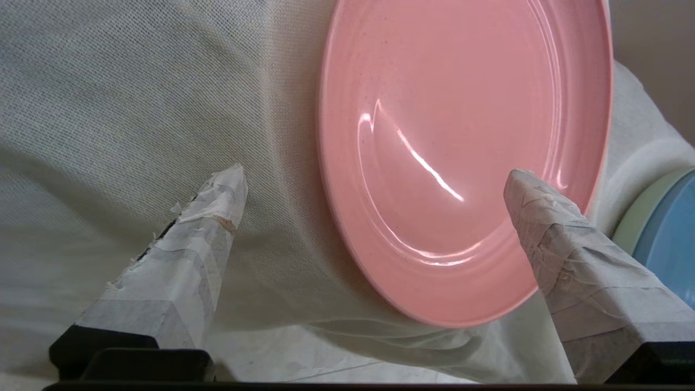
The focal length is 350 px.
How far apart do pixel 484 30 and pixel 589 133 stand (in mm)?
98

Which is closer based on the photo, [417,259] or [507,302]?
[417,259]

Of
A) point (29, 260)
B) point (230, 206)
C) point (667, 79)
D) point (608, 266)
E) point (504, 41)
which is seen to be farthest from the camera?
point (667, 79)

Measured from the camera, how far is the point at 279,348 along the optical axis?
0.707 m

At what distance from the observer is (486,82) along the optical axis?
6.86 inches

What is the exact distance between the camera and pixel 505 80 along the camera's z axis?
7.10 inches

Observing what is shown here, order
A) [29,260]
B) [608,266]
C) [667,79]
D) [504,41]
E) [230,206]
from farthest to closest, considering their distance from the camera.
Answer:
1. [667,79]
2. [504,41]
3. [29,260]
4. [230,206]
5. [608,266]

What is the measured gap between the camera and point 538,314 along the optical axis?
25.9cm

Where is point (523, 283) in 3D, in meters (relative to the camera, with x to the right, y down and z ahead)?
(0.096, 0.046, 0.193)

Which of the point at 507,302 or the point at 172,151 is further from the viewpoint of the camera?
the point at 507,302

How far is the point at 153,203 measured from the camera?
12.4 cm

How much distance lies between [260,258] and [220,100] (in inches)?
2.51

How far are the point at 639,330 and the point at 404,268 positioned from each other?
0.296 ft

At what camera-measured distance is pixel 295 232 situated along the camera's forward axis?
13.3 centimetres

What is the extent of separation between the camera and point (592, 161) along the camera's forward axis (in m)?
0.210

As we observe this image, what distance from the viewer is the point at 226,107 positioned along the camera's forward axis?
0.115 meters

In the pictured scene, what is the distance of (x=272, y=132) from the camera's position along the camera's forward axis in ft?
0.389

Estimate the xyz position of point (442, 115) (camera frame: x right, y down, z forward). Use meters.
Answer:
(0.043, -0.038, 0.161)

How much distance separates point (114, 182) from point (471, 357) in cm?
25.9

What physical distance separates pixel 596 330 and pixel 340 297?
9.9 cm

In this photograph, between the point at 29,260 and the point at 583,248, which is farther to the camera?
the point at 29,260

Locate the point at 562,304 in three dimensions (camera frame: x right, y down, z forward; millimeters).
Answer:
(53, 26, 86)

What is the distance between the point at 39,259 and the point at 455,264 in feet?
0.596
